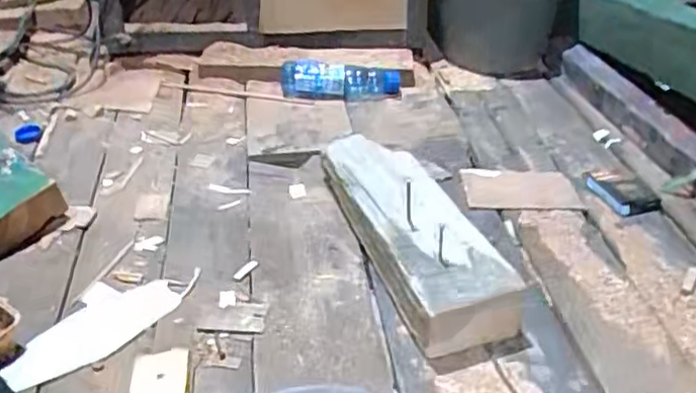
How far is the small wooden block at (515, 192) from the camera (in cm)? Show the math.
Endpoints: (463, 189), (578, 193)
True size ≈ 15.8 cm
Apparent size = √((578 − 463)² + (193 − 189)²) = 115 px
Focal length ≈ 680 px
Depth = focal length × true size ÷ apparent size = 680 × 15.8 ÷ 115 = 93.4 cm
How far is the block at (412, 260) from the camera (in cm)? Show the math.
Endpoints: (358, 133), (479, 345)
True size ≈ 30.1 cm
Apparent size = √((479 − 358)² + (345 − 133)²) = 244 px
Depth = focal length × true size ÷ apparent size = 680 × 30.1 ÷ 244 = 83.9 cm
